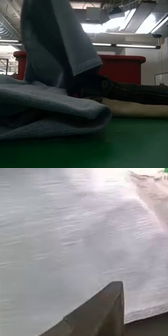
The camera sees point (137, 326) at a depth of 34.8 centimetres.
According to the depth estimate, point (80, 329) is 7.1 centimetres from the camera.
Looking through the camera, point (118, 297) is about 9.4 centimetres away.
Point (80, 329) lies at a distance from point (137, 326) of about 29.3 centimetres.
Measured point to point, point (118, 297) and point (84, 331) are 2.7 centimetres apart.
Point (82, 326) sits 7.2 centimetres from the camera.
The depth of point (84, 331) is 6.9 centimetres.
